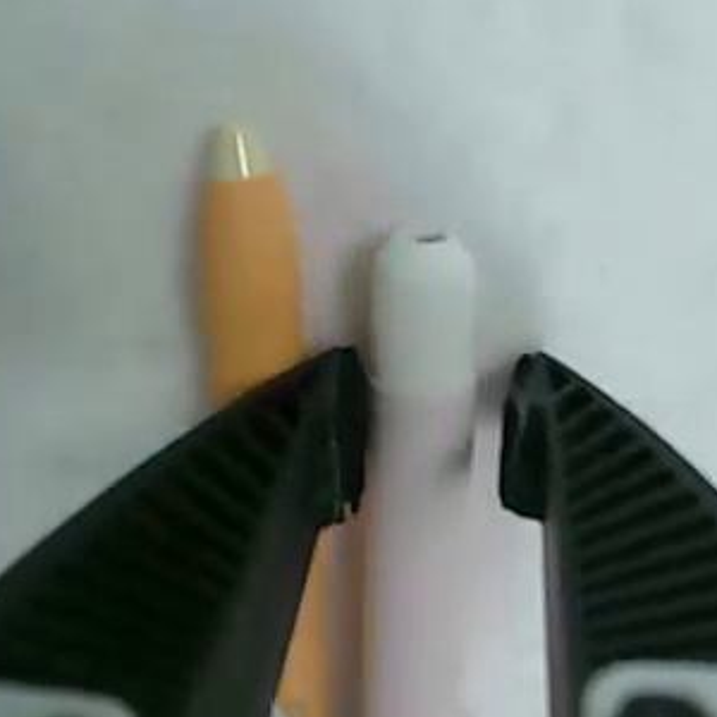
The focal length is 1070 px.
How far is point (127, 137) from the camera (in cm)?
12.4
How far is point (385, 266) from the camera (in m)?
0.129
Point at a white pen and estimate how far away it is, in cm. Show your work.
Location: (424, 273)
Opposite edges: (366, 511), (466, 514)
Apparent size = sqrt((466 - 366)^2 + (514 - 511)^2) = 100 px
Real size ≈ 1.3 cm
Distance from the camera = focal length * real size / apparent size = 1070 * 1.3 / 100 = 13.9 cm
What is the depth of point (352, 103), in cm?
12.3
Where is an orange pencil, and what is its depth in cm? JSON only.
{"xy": [249, 244], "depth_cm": 12.5}
